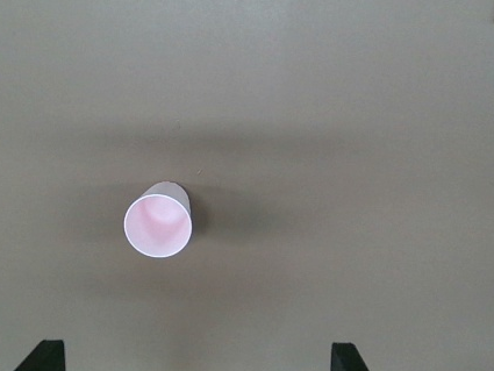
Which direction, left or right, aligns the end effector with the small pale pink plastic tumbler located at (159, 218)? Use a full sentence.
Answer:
The lateral correction needed for the small pale pink plastic tumbler located at (159, 218) is to the left.
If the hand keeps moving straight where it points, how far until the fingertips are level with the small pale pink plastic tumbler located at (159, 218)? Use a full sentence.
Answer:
Counting only the direction the gripper points, the small pale pink plastic tumbler located at (159, 218) is ahead of the jaw tips by 40.8 cm.
